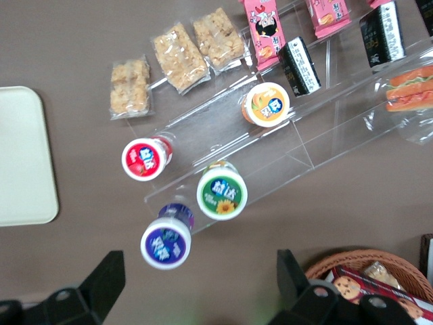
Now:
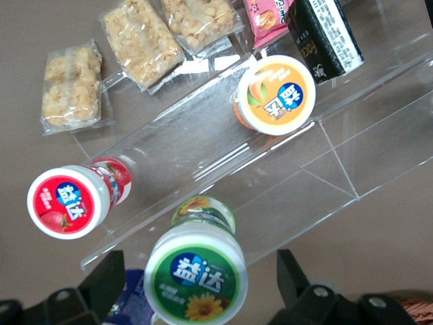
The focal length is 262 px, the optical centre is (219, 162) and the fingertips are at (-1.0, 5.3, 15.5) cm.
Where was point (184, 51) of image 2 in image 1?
[209, 67]
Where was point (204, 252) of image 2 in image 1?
[227, 178]
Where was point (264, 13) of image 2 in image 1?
[265, 48]
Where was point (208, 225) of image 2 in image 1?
[228, 169]
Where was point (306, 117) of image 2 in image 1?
[283, 118]
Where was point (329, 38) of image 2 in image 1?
[301, 72]
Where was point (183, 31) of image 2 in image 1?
[209, 55]
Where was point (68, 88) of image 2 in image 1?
[129, 88]
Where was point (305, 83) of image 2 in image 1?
[284, 99]
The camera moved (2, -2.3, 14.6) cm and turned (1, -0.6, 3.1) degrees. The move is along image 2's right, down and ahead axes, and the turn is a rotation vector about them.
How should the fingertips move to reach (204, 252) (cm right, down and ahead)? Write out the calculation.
Same point in image 1: (227, 178)
Lens distortion: small
Corrected for the turn = (227, 178) rotated by (-1, 0.6, -3.1) degrees = (231, 182)
Parallax in y = 182 - 252 = -70 px
Pixels from centre = 182 - 162 = 20 px
Depth = (focal length * move down - pixels from centre * move ahead) / parallax = (262 * (-2.3) - 20 * 14.6) / (-70) = (-602.6 - 292) / (-70) = -894.6 / (-70) = 12.8 cm
Right of the camera = (x - centre x) * depth / focal length = (204 - 219) * 12.8 / 262 = -0.7 cm
Down from the camera = (y - centre y) * depth / focal length = (252 - 162) * 12.8 / 262 = 4.4 cm
From the fingertips = (right, down, depth) - fingertips = (-0.7, 4.4, 12.8) - (-1.0, 5.3, 15.5) = (0.3, -0.9, -2.7) cm
If I closed now, would that point be between the fingertips? maybe
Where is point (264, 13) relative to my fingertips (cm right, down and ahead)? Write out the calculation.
Same point in image 1: (265, 48)
Lens distortion: small
Corrected for the turn = (265, 48) rotated by (-1, 0.6, -3.1) degrees = (261, 51)
Parallax in y = 51 - 13 = 38 px
Pixels from centre = 51 - 162 = -111 px
Depth = (focal length * move down - pixels from centre * move ahead) / parallax = (262 * (-2.3) - (-111) * 14.6) / 38 = (-602.6 - (-1620.6)) / 38 = 1018 / 38 = 26.8 cm
Right of the camera ~ 4.7 cm
Down from the camera ~ -15.4 cm
From the fingertips = (right, down, depth) - fingertips = (4.7, -15.4, 26.8) - (-1.0, 5.3, 15.5) = (5.7, -20.7, 11.3) cm
If I closed now, would that point be between the fingertips? no
